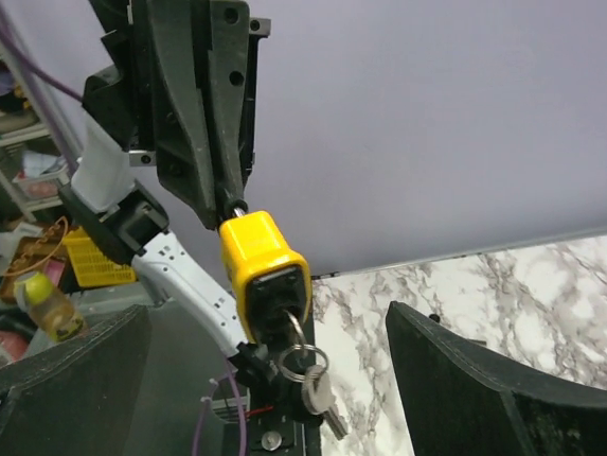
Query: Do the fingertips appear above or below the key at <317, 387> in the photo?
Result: Above
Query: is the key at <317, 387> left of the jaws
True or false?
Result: False
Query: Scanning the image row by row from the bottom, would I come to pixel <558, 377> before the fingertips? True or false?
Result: True
